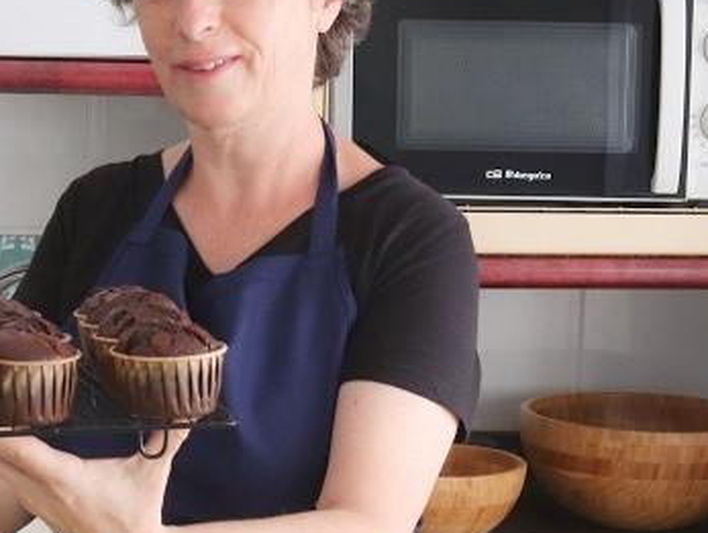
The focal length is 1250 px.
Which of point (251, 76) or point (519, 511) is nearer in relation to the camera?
point (251, 76)

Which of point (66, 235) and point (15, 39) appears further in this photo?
point (15, 39)

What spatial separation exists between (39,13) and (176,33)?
438 millimetres

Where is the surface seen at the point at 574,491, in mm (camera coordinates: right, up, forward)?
(252, -257, 1473)

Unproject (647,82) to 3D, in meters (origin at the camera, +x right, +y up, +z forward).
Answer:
(0.32, 0.20, 1.36)

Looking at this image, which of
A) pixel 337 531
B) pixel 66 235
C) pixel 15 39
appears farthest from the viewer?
pixel 15 39

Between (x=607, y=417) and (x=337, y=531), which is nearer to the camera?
(x=337, y=531)

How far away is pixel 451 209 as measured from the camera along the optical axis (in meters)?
0.97

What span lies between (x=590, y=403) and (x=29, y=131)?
79 cm

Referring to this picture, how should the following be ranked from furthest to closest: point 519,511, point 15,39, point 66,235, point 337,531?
point 519,511 → point 15,39 → point 66,235 → point 337,531

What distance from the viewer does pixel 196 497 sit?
96 centimetres

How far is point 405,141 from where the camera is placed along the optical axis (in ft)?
4.42

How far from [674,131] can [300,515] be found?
0.73 metres

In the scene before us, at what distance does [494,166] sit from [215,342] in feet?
1.92

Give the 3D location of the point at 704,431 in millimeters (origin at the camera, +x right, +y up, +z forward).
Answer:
(419, -197, 1540)

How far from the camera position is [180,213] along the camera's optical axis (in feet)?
3.43

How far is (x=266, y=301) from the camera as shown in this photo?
3.19 ft

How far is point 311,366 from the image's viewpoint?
3.13ft

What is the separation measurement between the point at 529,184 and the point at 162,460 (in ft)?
2.30

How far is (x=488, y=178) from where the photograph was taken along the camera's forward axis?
53.5 inches

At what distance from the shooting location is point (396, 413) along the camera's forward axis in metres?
0.86

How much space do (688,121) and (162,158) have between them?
60 centimetres

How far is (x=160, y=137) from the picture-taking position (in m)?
1.57
